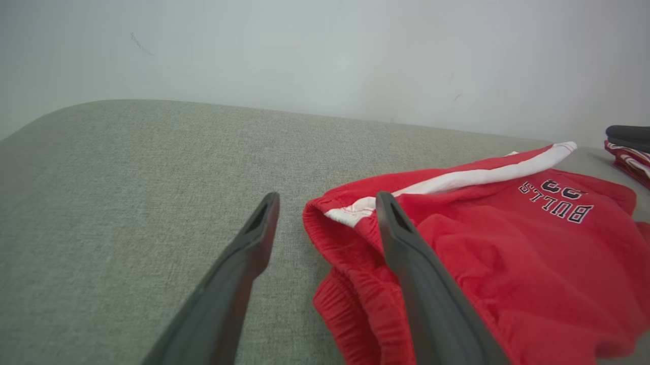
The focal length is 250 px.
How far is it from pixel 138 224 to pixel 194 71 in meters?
0.317

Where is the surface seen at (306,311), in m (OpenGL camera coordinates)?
(-0.009, -0.070, -0.126)

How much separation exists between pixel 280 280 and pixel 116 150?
0.172 m

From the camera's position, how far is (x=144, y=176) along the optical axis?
0.175 m

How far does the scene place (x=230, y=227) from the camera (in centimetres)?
15.4

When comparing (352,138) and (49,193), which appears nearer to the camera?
(49,193)

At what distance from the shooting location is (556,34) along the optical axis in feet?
1.364

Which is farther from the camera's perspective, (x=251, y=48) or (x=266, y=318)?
(x=251, y=48)

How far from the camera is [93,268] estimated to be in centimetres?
12.4

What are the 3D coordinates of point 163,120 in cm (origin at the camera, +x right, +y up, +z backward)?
(-15.3, 5.3, -23.5)

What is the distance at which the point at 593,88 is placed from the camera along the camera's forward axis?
19.64 inches

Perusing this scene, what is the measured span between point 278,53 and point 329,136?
208 mm

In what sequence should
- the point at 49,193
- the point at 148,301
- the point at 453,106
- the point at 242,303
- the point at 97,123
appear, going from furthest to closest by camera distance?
the point at 453,106
the point at 97,123
the point at 49,193
the point at 148,301
the point at 242,303

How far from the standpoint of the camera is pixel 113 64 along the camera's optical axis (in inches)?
14.05

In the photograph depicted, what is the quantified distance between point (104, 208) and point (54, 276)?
0.150 ft

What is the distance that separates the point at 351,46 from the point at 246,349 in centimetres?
40.6

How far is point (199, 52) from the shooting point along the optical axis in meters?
0.364

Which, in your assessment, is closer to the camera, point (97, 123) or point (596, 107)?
point (97, 123)

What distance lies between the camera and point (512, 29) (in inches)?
15.84

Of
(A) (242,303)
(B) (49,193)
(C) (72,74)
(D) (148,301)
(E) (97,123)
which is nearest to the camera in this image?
(A) (242,303)

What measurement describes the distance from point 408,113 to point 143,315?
0.486 meters

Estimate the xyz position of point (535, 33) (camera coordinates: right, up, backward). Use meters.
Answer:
(0.372, 0.250, -0.410)

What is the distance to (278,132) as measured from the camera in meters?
0.249
